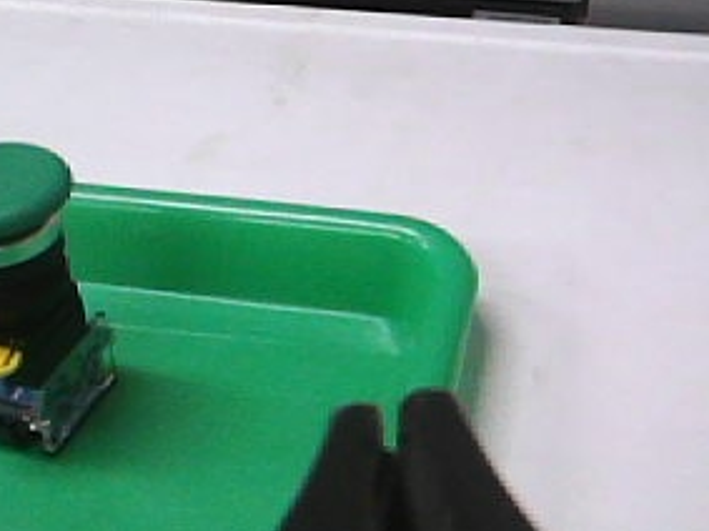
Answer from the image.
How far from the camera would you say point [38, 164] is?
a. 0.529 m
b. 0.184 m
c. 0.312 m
c
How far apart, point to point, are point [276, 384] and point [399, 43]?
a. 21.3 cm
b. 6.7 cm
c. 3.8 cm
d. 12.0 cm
a
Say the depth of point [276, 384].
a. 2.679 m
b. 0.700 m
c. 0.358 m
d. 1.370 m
c
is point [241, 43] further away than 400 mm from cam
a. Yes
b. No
a
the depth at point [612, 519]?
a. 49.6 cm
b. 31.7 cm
b
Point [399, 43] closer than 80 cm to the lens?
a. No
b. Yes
b
